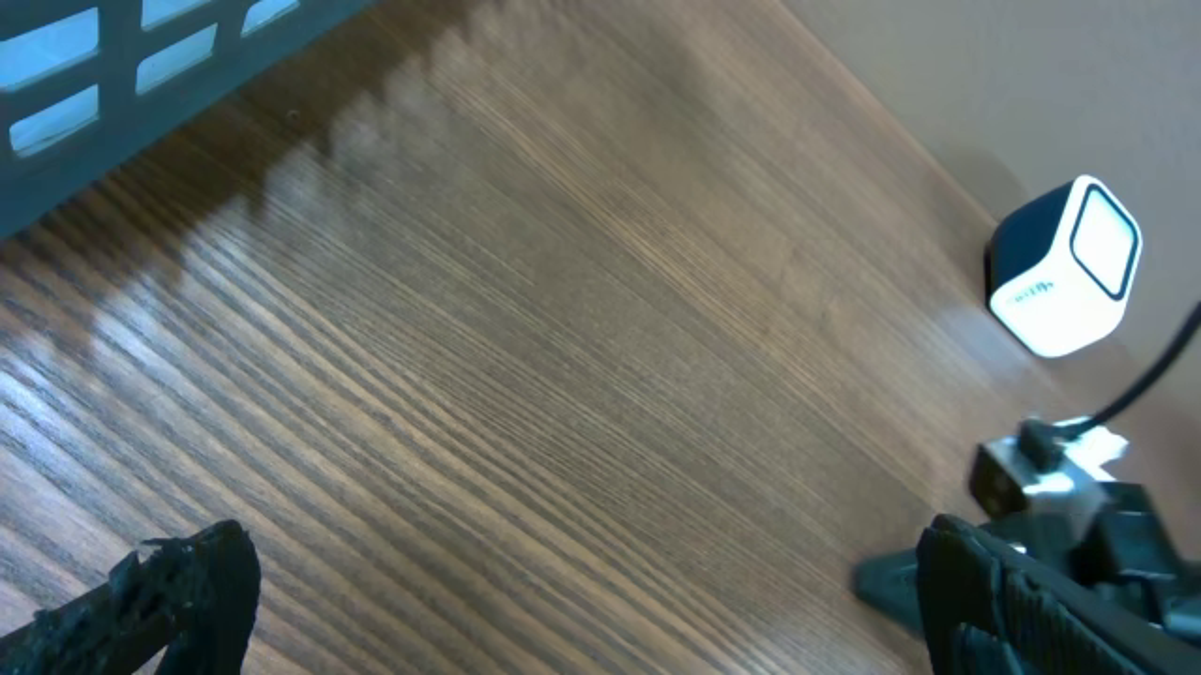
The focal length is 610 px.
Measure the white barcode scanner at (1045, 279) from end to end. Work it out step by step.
Actual span: about 13.8 cm
Endpoints: (992, 306), (1139, 233)
Apparent span = sqrt((1139 - 992)^2 + (306 - 233)^2) = 164 px
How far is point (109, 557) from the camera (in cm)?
14.8
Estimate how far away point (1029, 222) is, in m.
0.50
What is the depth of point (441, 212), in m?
0.24
